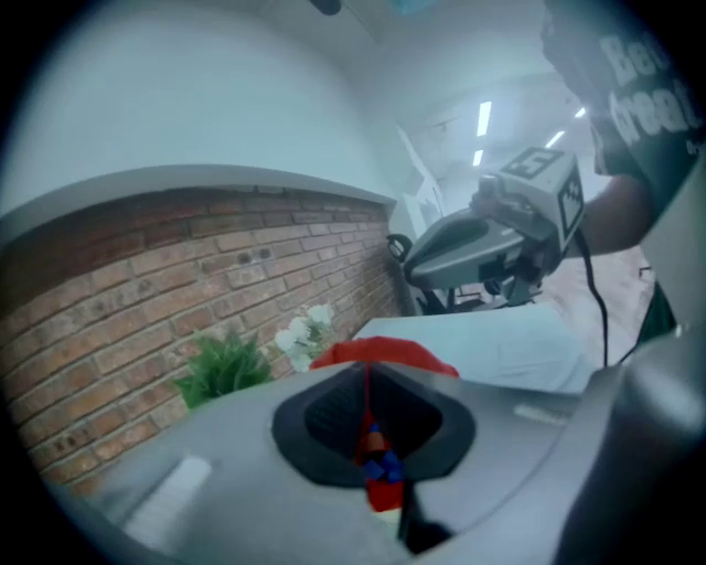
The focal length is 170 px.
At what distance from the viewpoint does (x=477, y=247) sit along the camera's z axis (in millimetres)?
121

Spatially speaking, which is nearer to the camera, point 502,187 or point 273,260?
point 502,187

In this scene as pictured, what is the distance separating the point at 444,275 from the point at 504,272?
0.06 meters

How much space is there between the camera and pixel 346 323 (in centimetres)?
77.9

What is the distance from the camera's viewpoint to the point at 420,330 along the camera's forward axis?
2.056 feet

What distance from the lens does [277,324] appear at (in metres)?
0.51

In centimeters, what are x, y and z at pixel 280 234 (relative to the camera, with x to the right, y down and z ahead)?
(-28.9, -17.0, 56.7)

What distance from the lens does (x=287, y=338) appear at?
1.159 ft

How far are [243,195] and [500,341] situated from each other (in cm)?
92.9

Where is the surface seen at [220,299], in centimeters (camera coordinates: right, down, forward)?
(-38.3, 5.3, 37.9)

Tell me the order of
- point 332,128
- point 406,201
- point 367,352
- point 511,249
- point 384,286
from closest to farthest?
point 511,249, point 367,352, point 332,128, point 384,286, point 406,201

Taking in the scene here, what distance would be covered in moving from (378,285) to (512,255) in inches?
37.86

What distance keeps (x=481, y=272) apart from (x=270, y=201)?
669 mm

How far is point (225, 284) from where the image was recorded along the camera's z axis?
397 mm

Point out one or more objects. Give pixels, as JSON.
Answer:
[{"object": "long red block", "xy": [375, 439]}]

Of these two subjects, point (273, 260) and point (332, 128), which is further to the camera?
point (332, 128)

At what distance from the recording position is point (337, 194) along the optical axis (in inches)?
34.26

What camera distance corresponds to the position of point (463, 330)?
0.51 m
